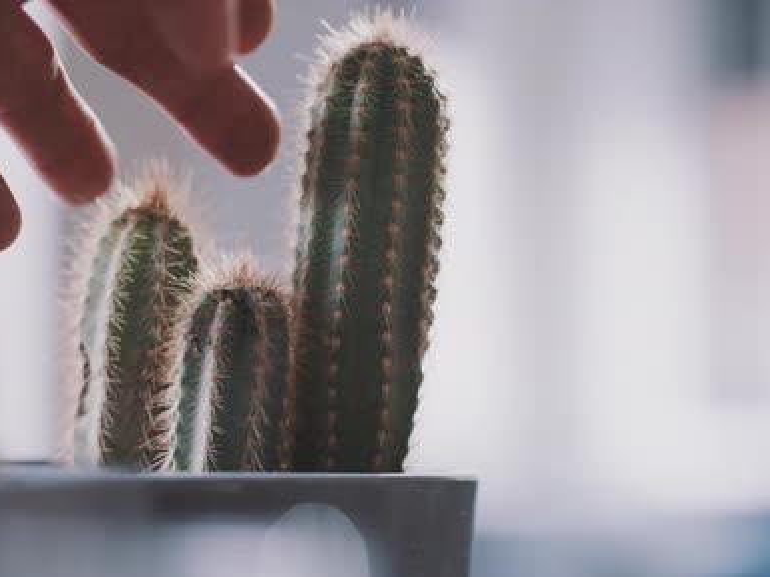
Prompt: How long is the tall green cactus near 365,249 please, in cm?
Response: 11.5 centimetres.

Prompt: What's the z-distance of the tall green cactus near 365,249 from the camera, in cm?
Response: 57.1 centimetres.

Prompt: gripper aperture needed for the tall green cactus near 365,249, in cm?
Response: 3.4 centimetres.

